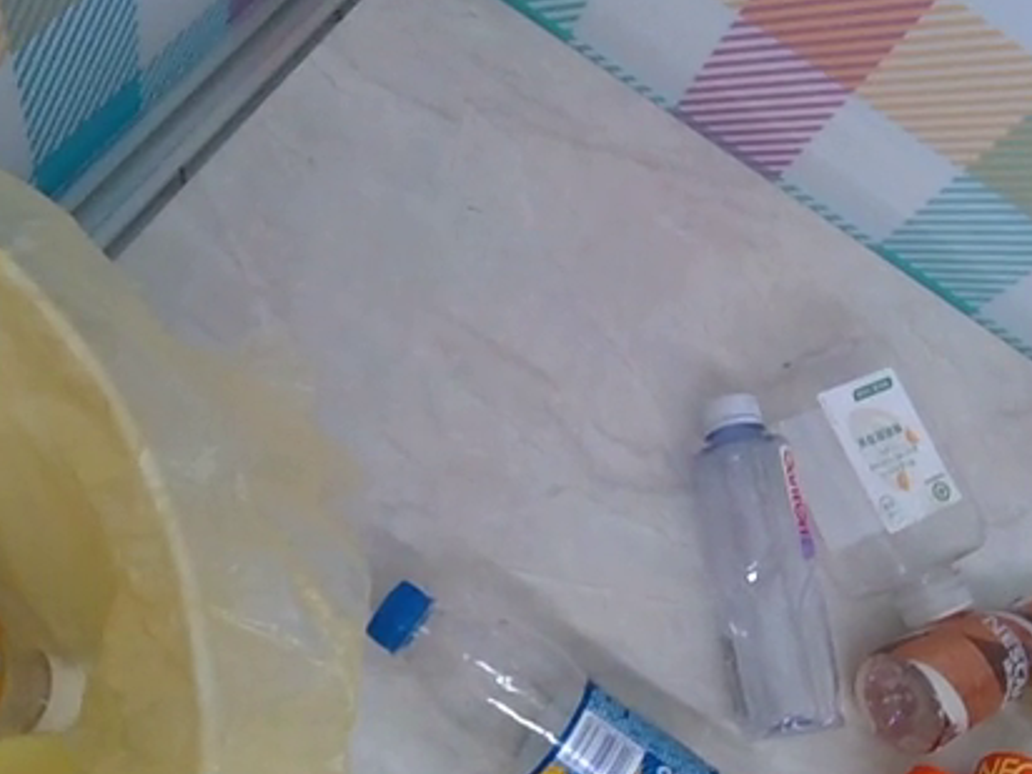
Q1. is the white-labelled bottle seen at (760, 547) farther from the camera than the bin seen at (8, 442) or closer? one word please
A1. farther

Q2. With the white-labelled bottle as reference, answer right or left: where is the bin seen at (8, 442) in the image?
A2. left

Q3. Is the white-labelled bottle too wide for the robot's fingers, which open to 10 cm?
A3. no

